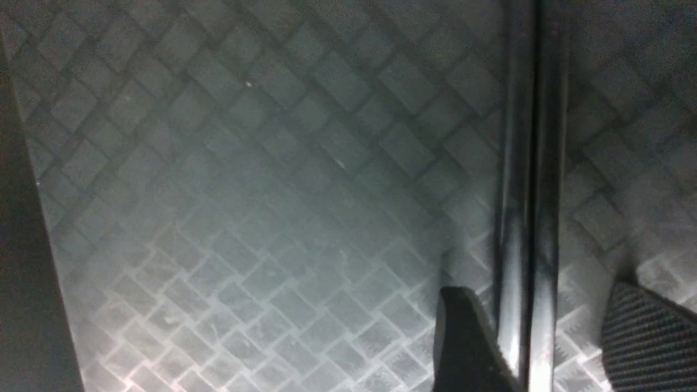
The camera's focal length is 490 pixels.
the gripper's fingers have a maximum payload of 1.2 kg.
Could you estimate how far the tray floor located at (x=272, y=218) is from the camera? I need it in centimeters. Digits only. 13.0
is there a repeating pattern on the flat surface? yes, there is
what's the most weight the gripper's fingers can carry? 1.2 kg
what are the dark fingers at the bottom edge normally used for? they're used for gripping and picking things up.
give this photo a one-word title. gripper
